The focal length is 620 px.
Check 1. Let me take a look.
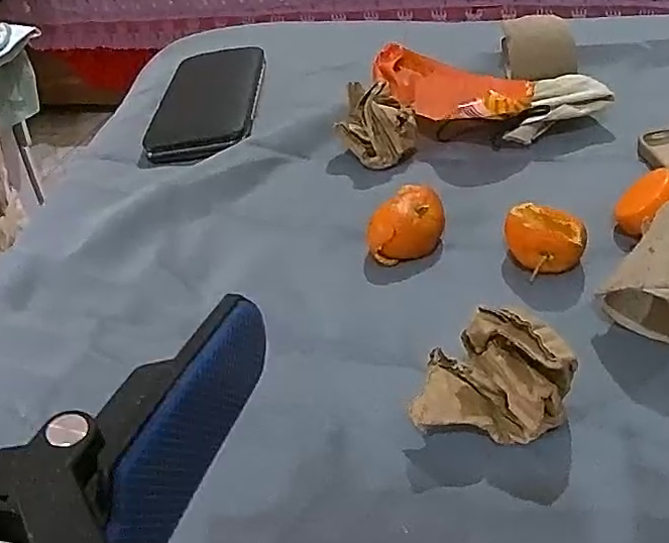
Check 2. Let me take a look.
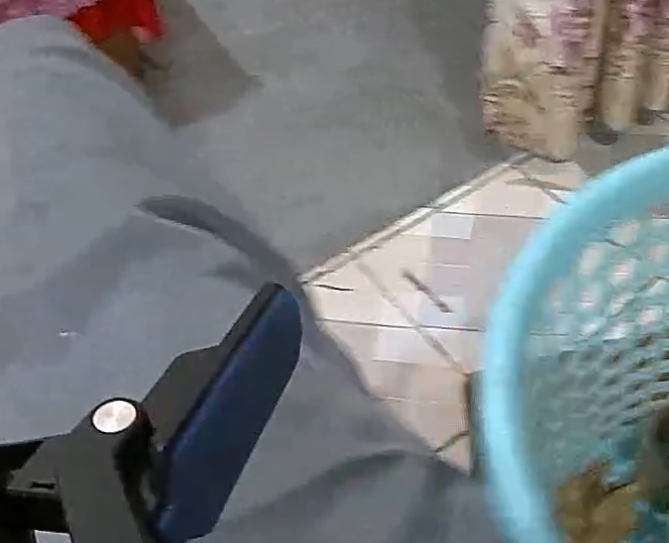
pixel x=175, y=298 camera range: 24.1cm
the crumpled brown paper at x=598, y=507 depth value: 34.2cm
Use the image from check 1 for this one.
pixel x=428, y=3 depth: 123.9cm
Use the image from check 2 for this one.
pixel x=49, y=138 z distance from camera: 31.3cm
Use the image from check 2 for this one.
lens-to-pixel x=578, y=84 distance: 78.3cm
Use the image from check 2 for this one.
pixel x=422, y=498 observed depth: 18.6cm
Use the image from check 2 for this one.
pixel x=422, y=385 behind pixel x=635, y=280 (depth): 48.7cm
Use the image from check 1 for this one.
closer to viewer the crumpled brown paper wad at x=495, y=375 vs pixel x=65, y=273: The crumpled brown paper wad at x=495, y=375
